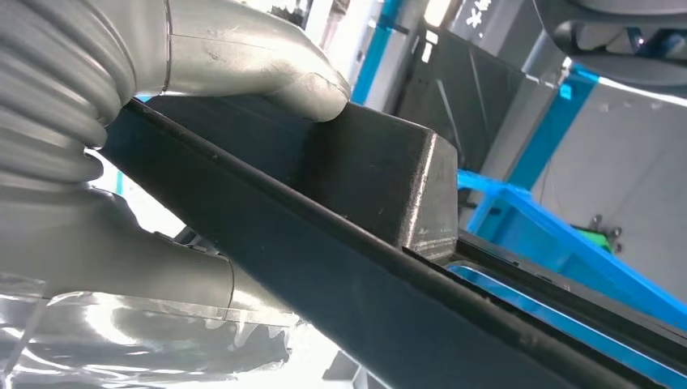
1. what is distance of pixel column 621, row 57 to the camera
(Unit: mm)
250 millimetres.
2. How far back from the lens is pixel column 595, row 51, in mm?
265 millimetres.
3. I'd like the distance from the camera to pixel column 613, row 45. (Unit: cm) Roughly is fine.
25 centimetres.
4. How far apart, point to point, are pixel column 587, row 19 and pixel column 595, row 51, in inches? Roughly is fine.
1 inch.
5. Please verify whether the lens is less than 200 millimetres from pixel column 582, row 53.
Nope.
